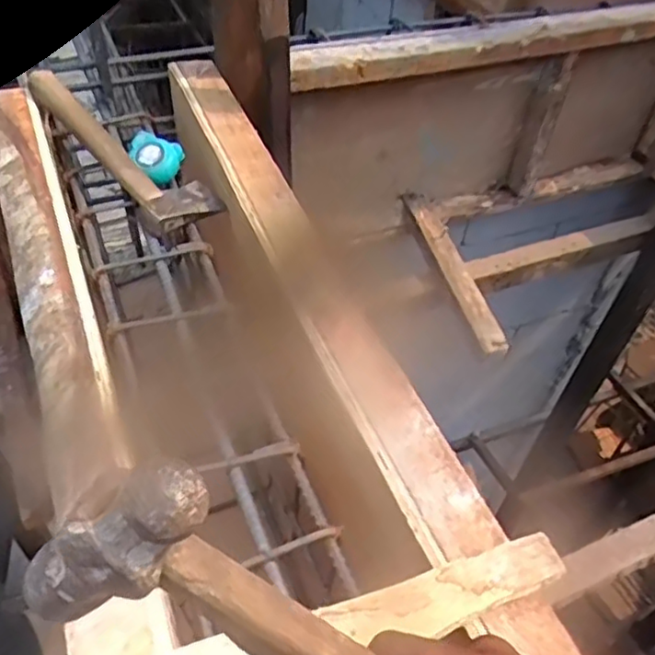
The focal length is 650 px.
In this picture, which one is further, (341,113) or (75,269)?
(341,113)

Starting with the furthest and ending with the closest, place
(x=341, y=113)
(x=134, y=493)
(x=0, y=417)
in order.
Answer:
(x=341, y=113)
(x=0, y=417)
(x=134, y=493)

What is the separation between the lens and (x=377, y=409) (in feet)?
1.99

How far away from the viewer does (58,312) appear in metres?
0.65

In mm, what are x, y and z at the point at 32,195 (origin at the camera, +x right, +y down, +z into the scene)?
(-347, -155, 767)

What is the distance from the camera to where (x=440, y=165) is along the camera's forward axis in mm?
1391

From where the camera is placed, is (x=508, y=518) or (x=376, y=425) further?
(x=508, y=518)

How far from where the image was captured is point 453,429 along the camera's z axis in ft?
8.16

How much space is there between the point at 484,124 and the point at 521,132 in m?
0.09

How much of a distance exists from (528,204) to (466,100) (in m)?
0.32

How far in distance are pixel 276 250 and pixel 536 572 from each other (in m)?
0.44

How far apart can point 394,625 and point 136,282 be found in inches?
36.29

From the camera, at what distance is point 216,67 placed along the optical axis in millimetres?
1004

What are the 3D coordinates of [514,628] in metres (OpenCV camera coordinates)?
(0.136, 0.218, 0.472)

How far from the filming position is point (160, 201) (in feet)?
2.67

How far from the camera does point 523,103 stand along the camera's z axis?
1.31 metres

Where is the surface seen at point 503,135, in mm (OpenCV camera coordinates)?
(371, -404, 1373)

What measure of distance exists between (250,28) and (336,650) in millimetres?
915

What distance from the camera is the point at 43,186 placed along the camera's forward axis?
0.78m

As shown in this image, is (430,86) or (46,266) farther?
(430,86)

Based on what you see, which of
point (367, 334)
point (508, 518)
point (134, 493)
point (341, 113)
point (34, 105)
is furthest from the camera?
point (508, 518)

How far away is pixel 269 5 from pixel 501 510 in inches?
75.37

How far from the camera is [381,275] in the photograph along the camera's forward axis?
55.49 inches
